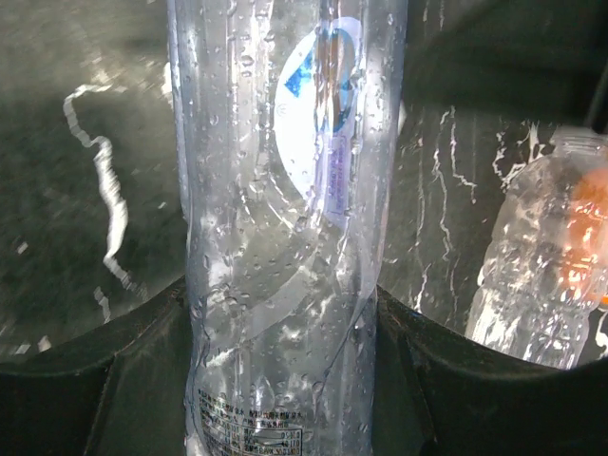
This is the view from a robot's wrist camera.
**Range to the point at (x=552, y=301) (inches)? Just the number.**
10.3

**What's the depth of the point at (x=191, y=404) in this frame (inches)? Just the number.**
4.5

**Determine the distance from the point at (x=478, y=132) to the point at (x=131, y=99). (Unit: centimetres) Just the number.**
19.2

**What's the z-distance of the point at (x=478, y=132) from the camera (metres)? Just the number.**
0.247

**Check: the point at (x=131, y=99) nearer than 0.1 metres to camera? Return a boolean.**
false

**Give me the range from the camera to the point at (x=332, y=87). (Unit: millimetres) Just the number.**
86

